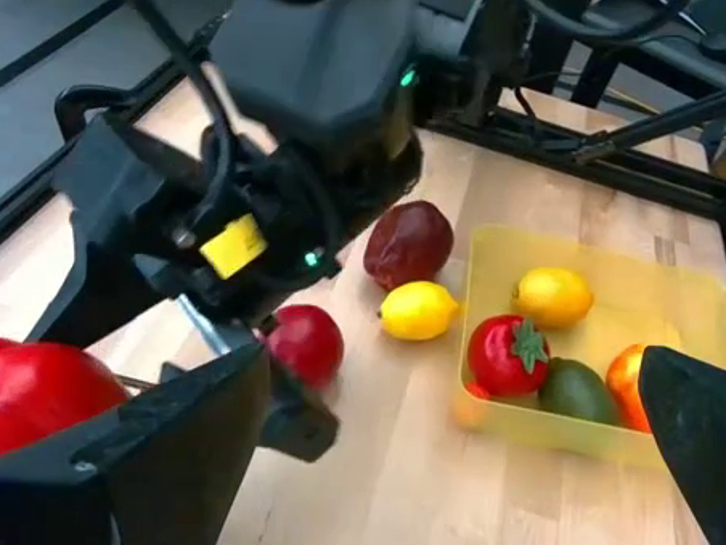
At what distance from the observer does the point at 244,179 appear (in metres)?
0.203

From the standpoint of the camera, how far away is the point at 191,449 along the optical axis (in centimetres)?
7.8

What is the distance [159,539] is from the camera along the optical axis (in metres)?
0.071

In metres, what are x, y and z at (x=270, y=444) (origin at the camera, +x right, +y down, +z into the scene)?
(-0.032, 0.060, 0.185)

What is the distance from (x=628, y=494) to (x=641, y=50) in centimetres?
74.2

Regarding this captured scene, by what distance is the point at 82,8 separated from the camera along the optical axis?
2.277 meters

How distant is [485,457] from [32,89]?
2113 mm

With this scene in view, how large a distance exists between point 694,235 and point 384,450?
48.7 cm

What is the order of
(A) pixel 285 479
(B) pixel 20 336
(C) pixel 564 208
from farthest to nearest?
(C) pixel 564 208, (B) pixel 20 336, (A) pixel 285 479

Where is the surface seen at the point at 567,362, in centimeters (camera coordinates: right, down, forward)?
(17.2, 7.6, 42.2)

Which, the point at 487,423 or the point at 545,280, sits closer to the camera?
the point at 487,423

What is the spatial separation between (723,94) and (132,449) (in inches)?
26.94

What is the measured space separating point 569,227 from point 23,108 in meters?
1.938

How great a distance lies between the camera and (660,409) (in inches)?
3.73

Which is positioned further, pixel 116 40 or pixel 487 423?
pixel 116 40

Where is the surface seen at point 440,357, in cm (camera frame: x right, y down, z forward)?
(7.1, 7.7, 46.3)

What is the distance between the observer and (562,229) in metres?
0.592

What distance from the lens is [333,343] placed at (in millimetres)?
408

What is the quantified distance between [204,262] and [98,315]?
8.4 cm

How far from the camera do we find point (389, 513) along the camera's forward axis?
14.85 inches

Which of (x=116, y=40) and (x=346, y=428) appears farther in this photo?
(x=116, y=40)

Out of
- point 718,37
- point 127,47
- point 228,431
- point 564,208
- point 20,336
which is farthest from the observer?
point 127,47

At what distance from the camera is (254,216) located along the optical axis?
206 millimetres
